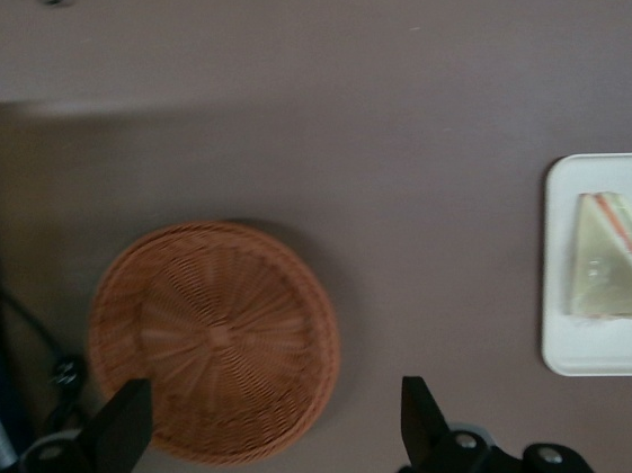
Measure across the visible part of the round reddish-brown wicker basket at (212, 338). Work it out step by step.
Actual span ≈ 29.2 cm
Edges: (125, 251), (304, 430)
Apparent span = √((304 − 125)² + (430 − 251)²) = 253 px
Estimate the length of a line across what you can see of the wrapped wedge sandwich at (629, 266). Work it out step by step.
Actual span ≈ 13.3 cm
Edges: (628, 317), (631, 207)
Apparent span = √((631 − 628)² + (317 − 207)²) = 110 px
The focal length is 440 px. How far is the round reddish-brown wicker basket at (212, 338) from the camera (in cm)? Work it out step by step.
Distance from the camera = focal length × actual span / apparent span = 440 × 29.2 / 253 = 50.8 cm
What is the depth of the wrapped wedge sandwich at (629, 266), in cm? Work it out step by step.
Distance from the camera = focal length × actual span / apparent span = 440 × 13.3 / 110 = 53.2 cm
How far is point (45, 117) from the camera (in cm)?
54.0
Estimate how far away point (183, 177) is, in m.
0.540
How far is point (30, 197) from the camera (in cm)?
54.9
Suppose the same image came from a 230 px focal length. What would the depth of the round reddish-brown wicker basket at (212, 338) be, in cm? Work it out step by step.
Distance from the camera = focal length × actual span / apparent span = 230 × 29.2 / 253 = 26.5 cm
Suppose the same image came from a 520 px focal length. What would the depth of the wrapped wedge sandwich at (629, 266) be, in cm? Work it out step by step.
Distance from the camera = focal length × actual span / apparent span = 520 × 13.3 / 110 = 62.9 cm
